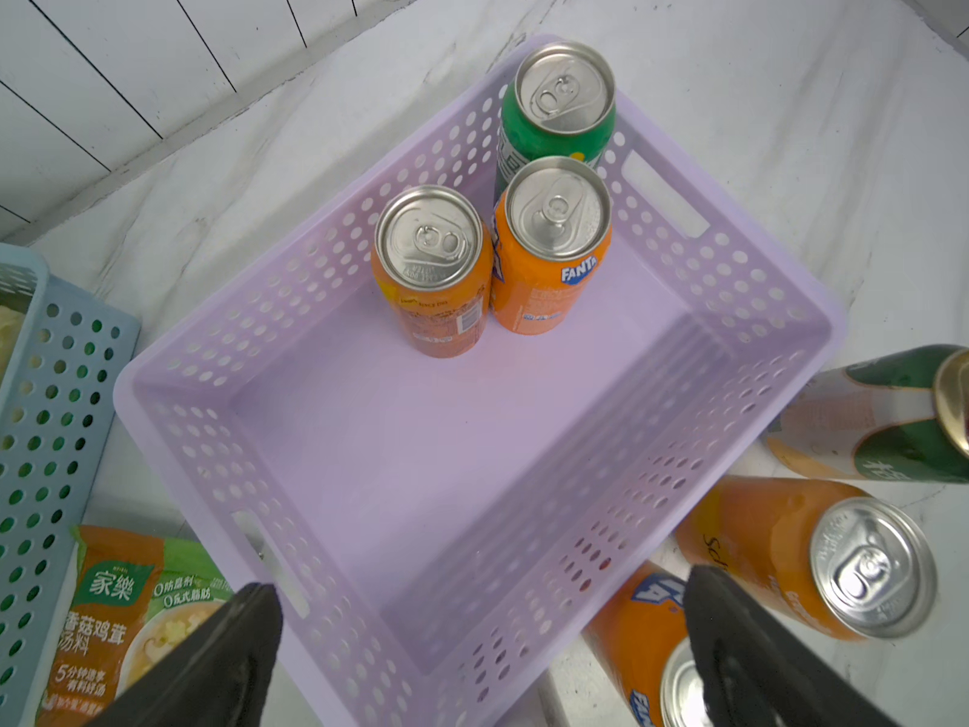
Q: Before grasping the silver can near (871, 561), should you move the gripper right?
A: yes
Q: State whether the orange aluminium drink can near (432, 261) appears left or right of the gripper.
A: left
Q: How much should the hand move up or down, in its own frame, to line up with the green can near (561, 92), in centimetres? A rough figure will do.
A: up: 11
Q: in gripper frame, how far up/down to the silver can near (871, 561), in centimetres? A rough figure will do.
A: down: 6
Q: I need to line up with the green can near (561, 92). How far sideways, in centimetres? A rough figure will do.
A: right: 5
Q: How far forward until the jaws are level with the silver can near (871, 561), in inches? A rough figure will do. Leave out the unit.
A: 2
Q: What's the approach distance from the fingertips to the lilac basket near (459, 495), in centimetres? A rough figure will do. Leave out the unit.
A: 15
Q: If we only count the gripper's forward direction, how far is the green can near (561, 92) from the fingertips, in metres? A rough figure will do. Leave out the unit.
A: 0.19
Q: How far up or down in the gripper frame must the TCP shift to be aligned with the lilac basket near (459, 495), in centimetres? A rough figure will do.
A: down: 12
